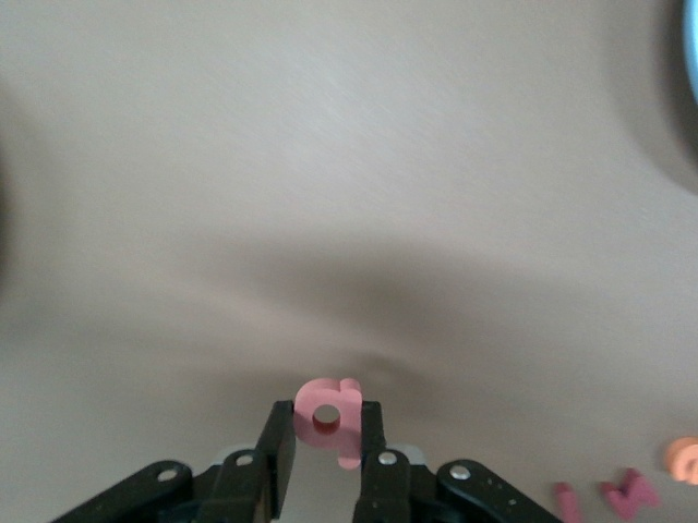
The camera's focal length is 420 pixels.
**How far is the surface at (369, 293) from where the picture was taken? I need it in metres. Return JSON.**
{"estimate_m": 0.229}

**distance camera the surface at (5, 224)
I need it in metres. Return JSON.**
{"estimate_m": 0.228}

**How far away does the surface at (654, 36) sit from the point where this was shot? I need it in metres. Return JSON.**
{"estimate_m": 0.202}

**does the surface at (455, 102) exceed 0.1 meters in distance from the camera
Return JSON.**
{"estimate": true}

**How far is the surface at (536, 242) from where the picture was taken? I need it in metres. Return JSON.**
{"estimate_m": 0.221}

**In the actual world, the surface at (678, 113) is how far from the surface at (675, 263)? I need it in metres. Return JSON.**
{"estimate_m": 0.076}

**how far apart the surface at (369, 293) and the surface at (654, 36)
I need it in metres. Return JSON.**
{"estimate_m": 0.188}

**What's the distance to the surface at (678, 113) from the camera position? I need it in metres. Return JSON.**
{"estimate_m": 0.208}

